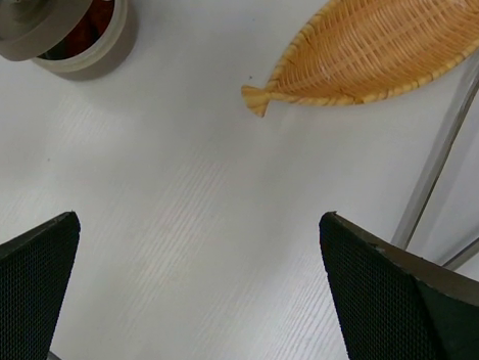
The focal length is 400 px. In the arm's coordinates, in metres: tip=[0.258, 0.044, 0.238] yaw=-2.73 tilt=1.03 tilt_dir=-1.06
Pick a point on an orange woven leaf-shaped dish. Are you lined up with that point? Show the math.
Orange woven leaf-shaped dish: pixel (406, 23)
Going straight down, the gripper lands at: (238, 225)
Error right in the image ~ 0.152 m
Error up in the image ~ 0.178 m
Image right, in the arm's axes = (cos(yaw), sin(yaw)) = (cos(-2.73), sin(-2.73)) = (-0.916, -0.400)
Image up, in the arm's axes = (-sin(yaw), cos(yaw)) = (0.400, -0.916)
Move = error right * image right + error up * image up = 0.152 * (-0.916, -0.400) + 0.178 * (0.400, -0.916) = (-0.068, -0.224) m
Target = tip + move = (0.258, 0.044) + (-0.068, -0.224) = (0.190, -0.180) m
Distance to move = sqrt((-0.068)**2 + (-0.224)**2) = 0.234 m
Lined up (within 0.02 m)? 0.234 >= 0.02, so no
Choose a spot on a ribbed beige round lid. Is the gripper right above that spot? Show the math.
Ribbed beige round lid: pixel (20, 30)
Going straight down, the gripper lands at: (238, 225)
Error right in the image ~ -0.162 m
Error up in the image ~ 0.148 m
Image right, in the arm's axes = (cos(yaw), sin(yaw)) = (cos(-2.73), sin(-2.73)) = (-0.916, -0.400)
Image up, in the arm's axes = (-sin(yaw), cos(yaw)) = (0.400, -0.916)
Move = error right * image right + error up * image up = -0.162 * (-0.916, -0.400) + 0.148 * (0.400, -0.916) = (0.208, -0.071) m
Target = tip + move = (0.258, 0.044) + (0.208, -0.071) = (0.466, -0.027) m
Distance to move = sqrt(0.208**2 + (-0.071)**2) = 0.220 m
Lined up (within 0.02 m)? 0.220 >= 0.02, so no
